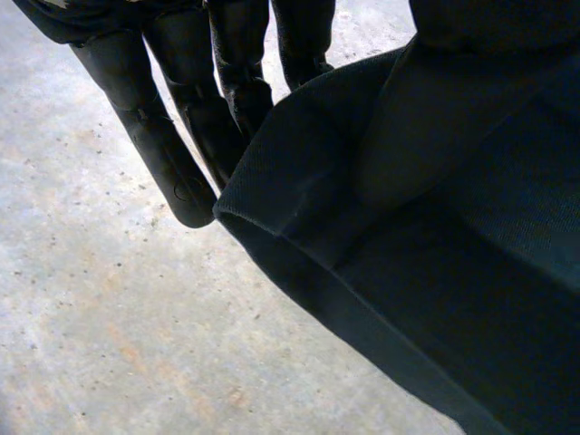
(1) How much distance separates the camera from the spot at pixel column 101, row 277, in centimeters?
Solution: Approximately 68.0 cm.
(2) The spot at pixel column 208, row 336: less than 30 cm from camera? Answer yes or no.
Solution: No.
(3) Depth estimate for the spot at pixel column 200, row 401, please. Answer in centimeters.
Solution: Roughly 61.4 cm.
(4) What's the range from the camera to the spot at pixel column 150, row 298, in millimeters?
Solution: Close to 672 mm.
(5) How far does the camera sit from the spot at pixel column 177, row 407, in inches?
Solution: I'd estimate 24.0 in.
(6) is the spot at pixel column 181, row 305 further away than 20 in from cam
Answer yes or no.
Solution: Yes.
